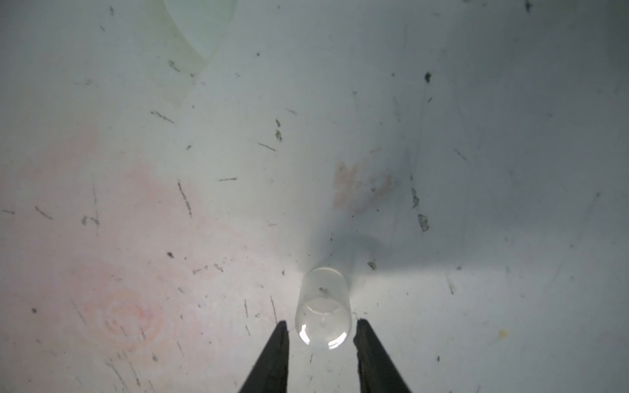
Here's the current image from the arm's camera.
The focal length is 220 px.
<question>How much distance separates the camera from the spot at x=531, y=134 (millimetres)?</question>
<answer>99</answer>
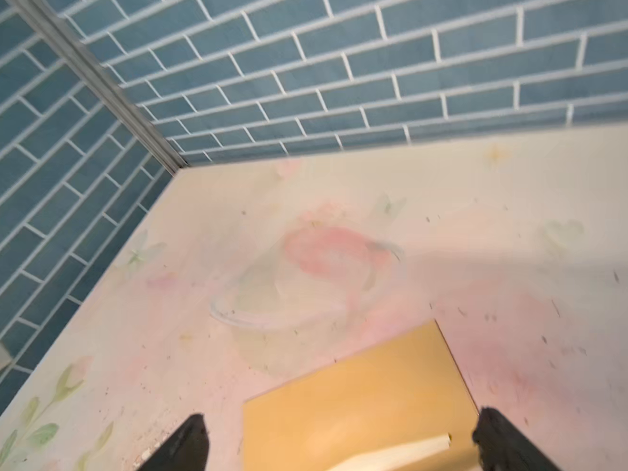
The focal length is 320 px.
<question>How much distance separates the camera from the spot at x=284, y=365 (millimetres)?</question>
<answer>360</answer>
